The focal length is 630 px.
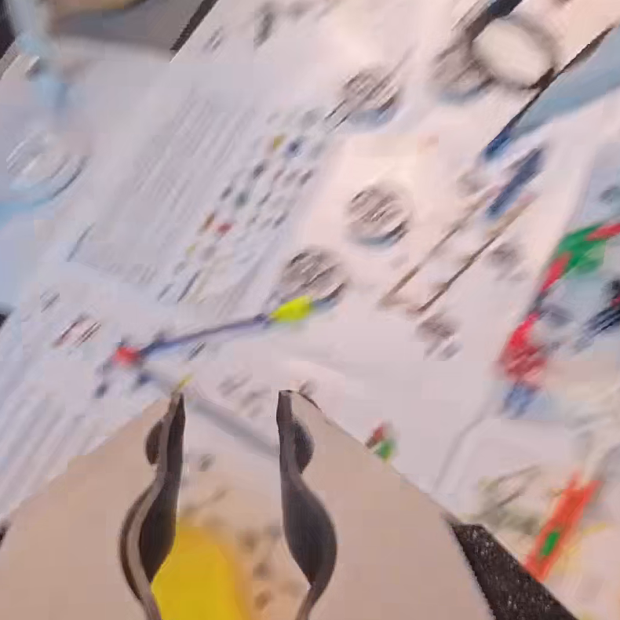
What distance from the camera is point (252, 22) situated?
511 millimetres

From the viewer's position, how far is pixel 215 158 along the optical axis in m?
0.449

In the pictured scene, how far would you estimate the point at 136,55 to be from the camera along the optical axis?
0.517m

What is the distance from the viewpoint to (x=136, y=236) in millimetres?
422

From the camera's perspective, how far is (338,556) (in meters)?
0.085

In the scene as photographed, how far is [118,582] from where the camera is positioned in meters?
0.076
